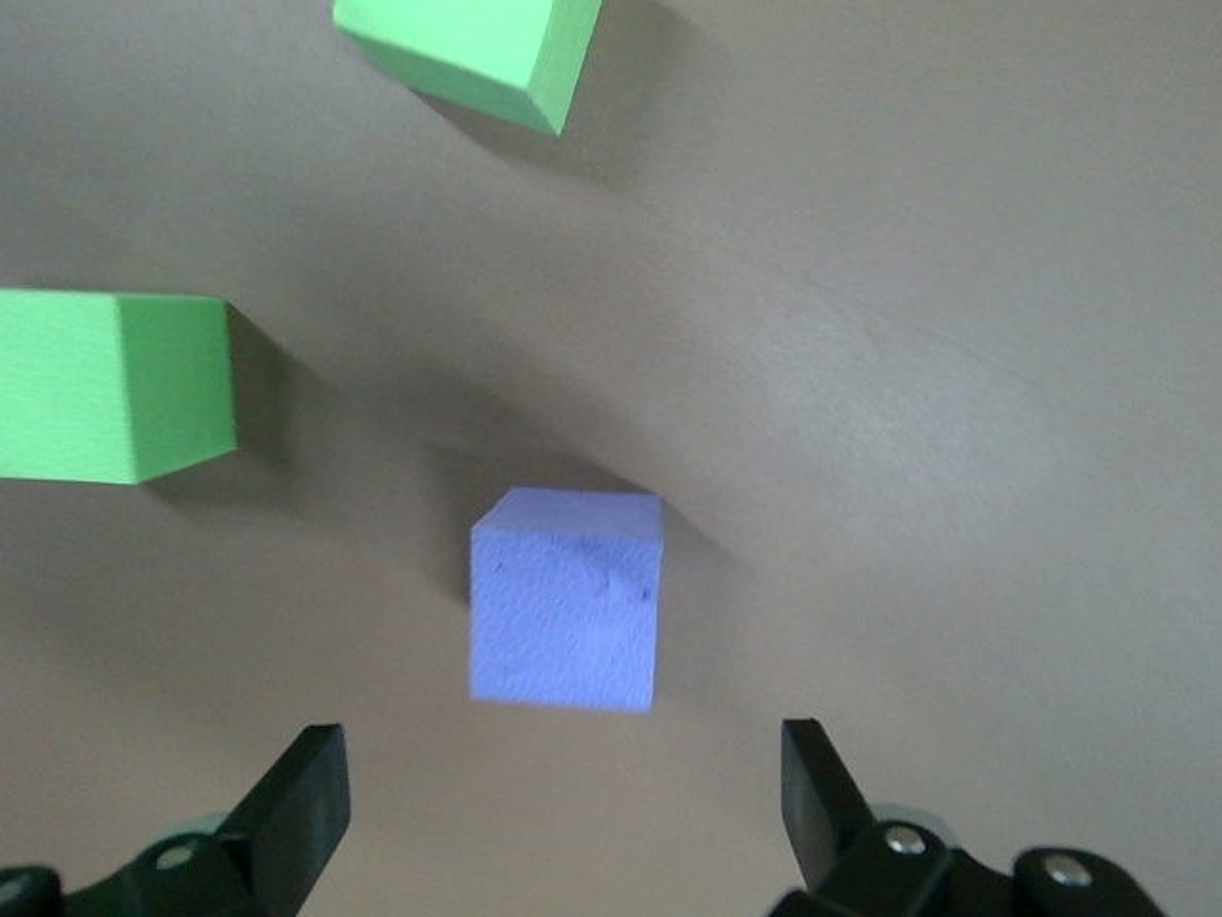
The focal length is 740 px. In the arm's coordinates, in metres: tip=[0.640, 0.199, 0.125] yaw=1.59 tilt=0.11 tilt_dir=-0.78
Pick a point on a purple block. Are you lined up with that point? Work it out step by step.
Purple block: at (566, 597)
Going straight down, the gripper lands at: (594, 616)
Gap right in the picture ~ -0.009 m
Gap up in the picture ~ 0.006 m
Picture right, in the arm's axes = (cos(yaw), sin(yaw)) = (cos(1.59), sin(1.59)) = (-0.019, 1.000)
Picture up, in the arm's axes = (-sin(yaw), cos(yaw)) = (-1.000, -0.019)
Move = gap right * picture right + gap up * picture up = -0.009 * (-0.019, 1.000) + 0.006 * (-1.000, -0.019) = (-0.006, -0.009) m
New position = tip + move = (0.640, 0.199) + (-0.006, -0.009) = (0.634, 0.190) m
Distance to move = sqrt((-0.006)**2 + (-0.009)**2) = 0.011 m
Lined up (within 0.02 m)? 0.011 < 0.02, so yes
